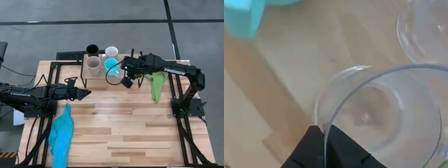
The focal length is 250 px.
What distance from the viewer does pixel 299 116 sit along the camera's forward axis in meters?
0.334

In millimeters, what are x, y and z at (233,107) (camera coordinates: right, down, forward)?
(-133, 30, 310)

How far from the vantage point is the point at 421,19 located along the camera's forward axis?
0.740 ft

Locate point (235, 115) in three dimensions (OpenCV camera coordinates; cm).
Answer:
(-13.0, 4.1, 30.9)

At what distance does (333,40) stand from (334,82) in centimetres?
3.3

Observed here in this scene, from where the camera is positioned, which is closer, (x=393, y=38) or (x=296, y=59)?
(x=296, y=59)

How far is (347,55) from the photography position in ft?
0.665

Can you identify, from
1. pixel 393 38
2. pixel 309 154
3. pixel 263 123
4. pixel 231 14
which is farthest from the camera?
pixel 263 123

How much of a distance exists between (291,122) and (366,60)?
164 mm

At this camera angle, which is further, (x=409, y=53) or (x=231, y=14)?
(x=409, y=53)

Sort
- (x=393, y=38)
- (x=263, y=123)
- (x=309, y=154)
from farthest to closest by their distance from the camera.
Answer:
1. (x=263, y=123)
2. (x=393, y=38)
3. (x=309, y=154)

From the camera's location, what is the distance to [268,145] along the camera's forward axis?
0.317 m

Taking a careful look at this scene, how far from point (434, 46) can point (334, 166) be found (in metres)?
0.178

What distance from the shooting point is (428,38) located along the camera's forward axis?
225mm

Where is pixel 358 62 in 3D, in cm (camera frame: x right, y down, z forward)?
(1.6, -1.6, 20.4)

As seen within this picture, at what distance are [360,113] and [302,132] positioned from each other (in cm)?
15.5

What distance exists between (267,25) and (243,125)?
0.172m

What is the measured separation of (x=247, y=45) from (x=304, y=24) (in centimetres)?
16.0

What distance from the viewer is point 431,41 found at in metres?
0.226

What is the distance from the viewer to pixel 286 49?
0.189m

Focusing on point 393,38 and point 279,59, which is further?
point 393,38

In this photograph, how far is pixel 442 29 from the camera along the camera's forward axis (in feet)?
0.754

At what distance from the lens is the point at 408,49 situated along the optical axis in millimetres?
218
